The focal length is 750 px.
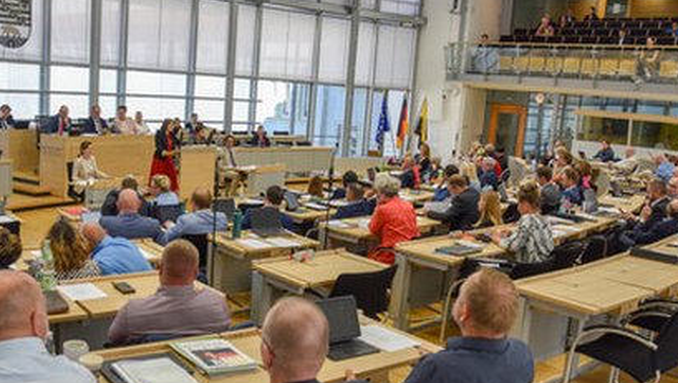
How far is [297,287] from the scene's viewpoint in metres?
5.42

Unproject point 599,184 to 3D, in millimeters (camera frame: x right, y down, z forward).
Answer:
(4361, -100, 12911)

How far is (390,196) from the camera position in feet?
23.6

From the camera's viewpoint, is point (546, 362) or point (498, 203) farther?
point (498, 203)

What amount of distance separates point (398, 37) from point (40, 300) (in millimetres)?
20710

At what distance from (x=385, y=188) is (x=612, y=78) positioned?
1379cm

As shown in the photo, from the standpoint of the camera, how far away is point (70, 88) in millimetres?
15059

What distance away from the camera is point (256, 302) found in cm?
587

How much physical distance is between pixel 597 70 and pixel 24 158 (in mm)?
13923

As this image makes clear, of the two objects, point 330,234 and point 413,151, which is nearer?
point 330,234

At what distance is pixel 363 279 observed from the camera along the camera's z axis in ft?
18.0

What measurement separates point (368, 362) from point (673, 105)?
18352 mm

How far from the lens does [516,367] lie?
3073 mm

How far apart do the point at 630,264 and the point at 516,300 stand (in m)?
3.81

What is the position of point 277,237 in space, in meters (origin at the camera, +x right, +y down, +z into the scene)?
(-0.59, 0.45, 7.13)

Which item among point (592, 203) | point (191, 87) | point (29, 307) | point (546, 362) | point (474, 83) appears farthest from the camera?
point (474, 83)

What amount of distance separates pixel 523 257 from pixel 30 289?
5085mm

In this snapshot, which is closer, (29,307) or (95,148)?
(29,307)

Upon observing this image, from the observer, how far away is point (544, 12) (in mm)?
25582

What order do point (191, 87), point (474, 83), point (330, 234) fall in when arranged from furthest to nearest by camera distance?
point (474, 83), point (191, 87), point (330, 234)

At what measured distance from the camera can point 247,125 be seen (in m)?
18.9

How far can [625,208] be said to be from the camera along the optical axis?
1077 cm

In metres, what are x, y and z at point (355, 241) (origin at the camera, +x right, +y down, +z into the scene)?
(0.17, 0.52, 7.85)
